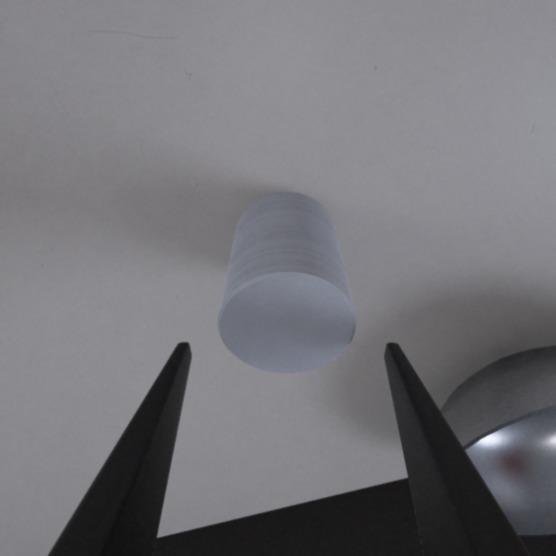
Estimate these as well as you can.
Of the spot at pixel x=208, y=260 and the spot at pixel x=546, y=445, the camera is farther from the spot at pixel x=546, y=445.
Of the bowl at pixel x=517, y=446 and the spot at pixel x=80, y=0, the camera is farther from the bowl at pixel x=517, y=446.
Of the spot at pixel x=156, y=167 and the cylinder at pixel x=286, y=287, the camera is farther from the spot at pixel x=156, y=167.
